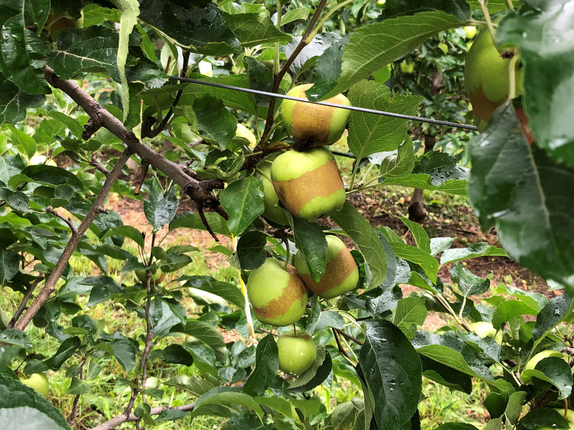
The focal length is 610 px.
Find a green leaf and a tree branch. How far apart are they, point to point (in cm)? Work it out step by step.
Green leaf: pixel (387, 44), depth ~ 37.5 cm
Tree branch: pixel (136, 143), depth ~ 61.5 cm
Gap across the image ~ 21.6 cm
Depth gap = 61.5 - 37.5 = 24.0 cm
Straight-line distance = sqrt(gap across the image**2 + depth gap**2) = sqrt(21.6**2 + 24.0**2) = 32.3 cm
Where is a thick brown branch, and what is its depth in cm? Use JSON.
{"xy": [73, 242], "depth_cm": 67.8}
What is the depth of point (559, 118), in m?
0.308
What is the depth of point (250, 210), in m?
0.493
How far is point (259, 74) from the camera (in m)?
0.532
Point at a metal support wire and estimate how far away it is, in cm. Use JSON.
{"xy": [326, 104], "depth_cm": 46.7}
